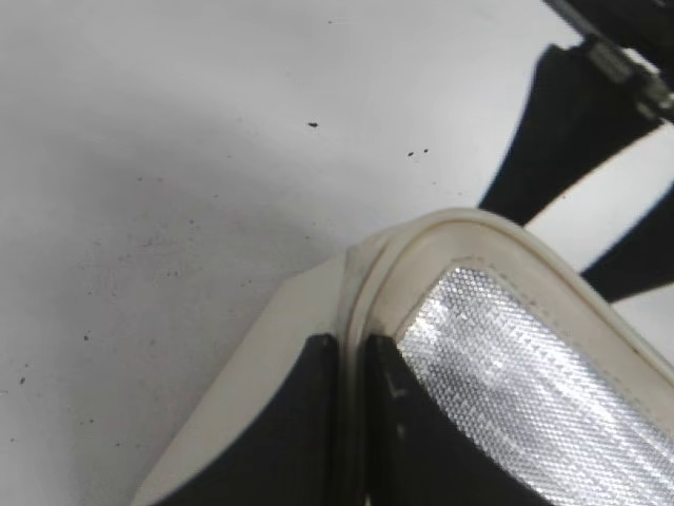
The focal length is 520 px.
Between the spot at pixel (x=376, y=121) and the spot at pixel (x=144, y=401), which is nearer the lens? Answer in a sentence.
Between the spot at pixel (x=144, y=401) and the spot at pixel (x=376, y=121), the one more in the foreground is the spot at pixel (x=144, y=401).
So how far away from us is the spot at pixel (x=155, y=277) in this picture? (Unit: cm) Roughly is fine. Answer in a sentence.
The distance from the camera to the spot at pixel (x=155, y=277) is 26 cm.
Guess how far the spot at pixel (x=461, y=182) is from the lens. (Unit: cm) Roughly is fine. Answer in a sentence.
The depth at the spot at pixel (x=461, y=182) is 30 cm.
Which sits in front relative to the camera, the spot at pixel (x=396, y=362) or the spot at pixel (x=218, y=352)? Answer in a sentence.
Checking the spot at pixel (x=396, y=362) against the spot at pixel (x=218, y=352), the one with less depth is the spot at pixel (x=396, y=362).
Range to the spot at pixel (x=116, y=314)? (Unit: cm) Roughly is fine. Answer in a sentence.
Looking through the camera, the spot at pixel (x=116, y=314) is about 26 cm away.
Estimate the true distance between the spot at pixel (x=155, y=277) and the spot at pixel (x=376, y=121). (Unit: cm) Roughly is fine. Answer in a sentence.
The distance from the spot at pixel (x=155, y=277) to the spot at pixel (x=376, y=121) is 15 cm.
